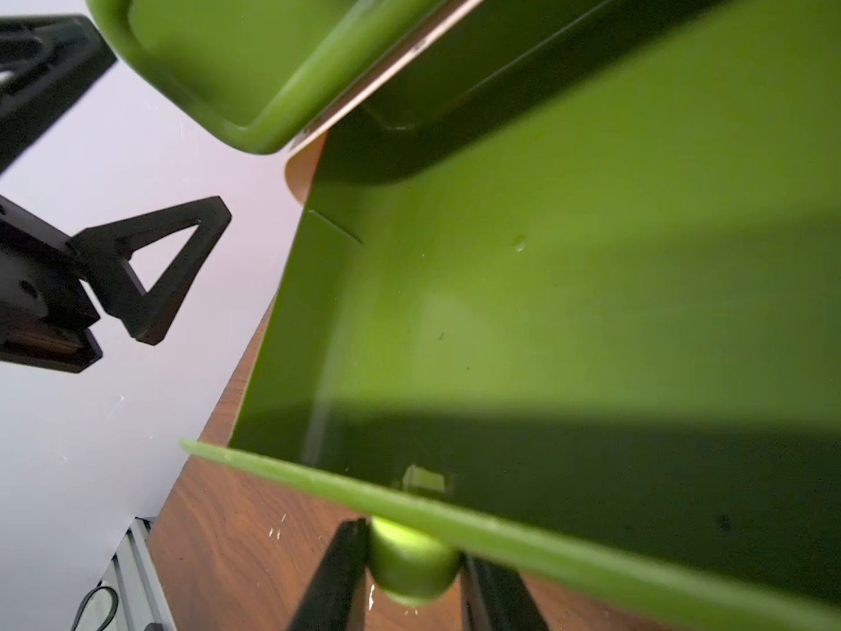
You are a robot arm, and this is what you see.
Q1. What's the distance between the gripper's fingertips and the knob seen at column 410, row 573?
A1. 1.4 cm

